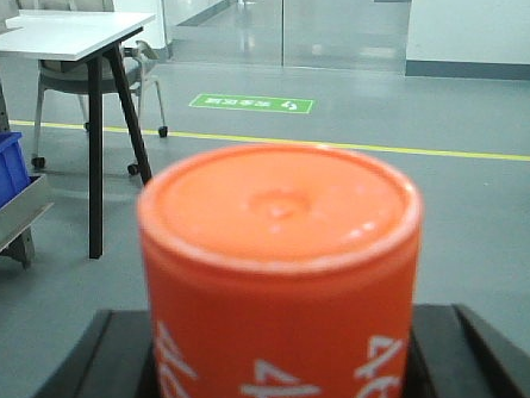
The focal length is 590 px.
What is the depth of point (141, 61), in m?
2.599
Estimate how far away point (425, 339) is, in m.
0.092
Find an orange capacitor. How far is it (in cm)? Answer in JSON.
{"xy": [280, 311], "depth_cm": 7.2}
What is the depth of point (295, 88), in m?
3.893
